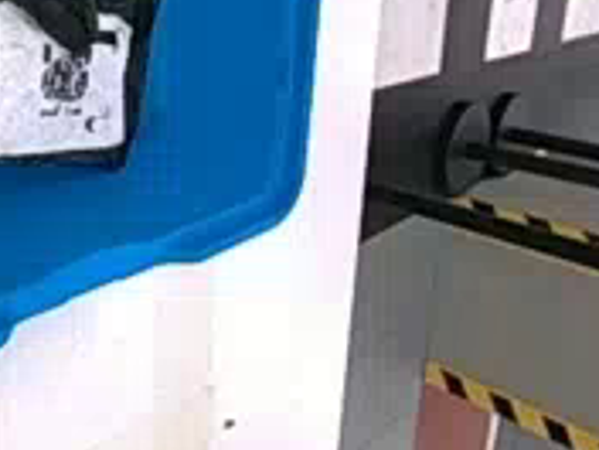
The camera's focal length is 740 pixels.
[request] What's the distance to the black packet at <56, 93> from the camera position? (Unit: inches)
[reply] 10.7in
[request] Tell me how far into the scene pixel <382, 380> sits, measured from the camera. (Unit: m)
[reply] 2.570m
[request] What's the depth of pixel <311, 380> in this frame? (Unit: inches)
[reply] 22.5in
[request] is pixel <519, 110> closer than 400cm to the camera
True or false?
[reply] true
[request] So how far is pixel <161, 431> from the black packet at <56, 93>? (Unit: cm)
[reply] 24.7cm
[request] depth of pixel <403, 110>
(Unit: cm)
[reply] 216.3cm
